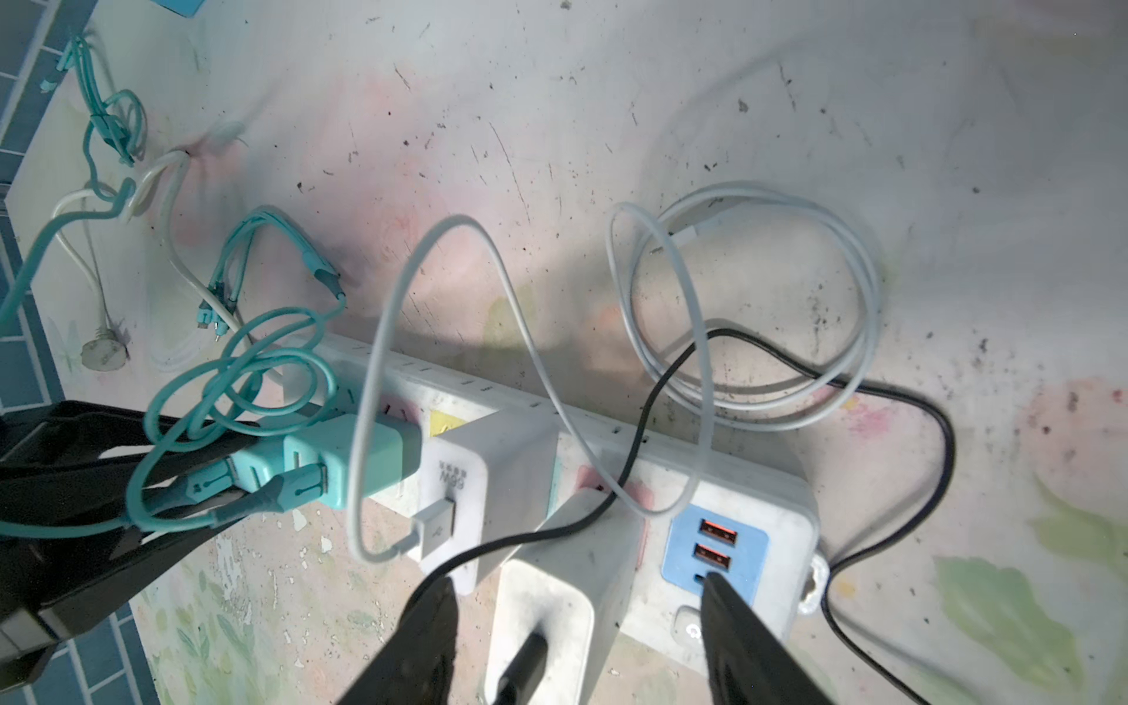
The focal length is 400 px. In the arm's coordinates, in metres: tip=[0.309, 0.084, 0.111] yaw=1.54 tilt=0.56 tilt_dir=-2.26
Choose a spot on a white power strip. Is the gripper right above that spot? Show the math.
White power strip: at (432, 395)
Where the gripper would land: (649, 483)
Error right in the picture: about -0.107 m
Error up in the picture: about 0.024 m
Picture right, in the arm's axes = (cos(yaw), sin(yaw)) = (cos(1.54), sin(1.54)) = (0.031, 1.000)
Picture up, in the arm's axes = (-sin(yaw), cos(yaw)) = (-1.000, 0.031)
Move = error right * picture right + error up * picture up = -0.107 * (0.031, 1.000) + 0.024 * (-1.000, 0.031) = (-0.027, -0.106) m
New position = tip + move = (0.309, 0.084) + (-0.027, -0.106) = (0.282, -0.022) m
Length of the move = sqrt((-0.027)^2 + (-0.106)^2) = 0.109 m
Lined up (within 0.02 m)? 0.109 >= 0.02, so no
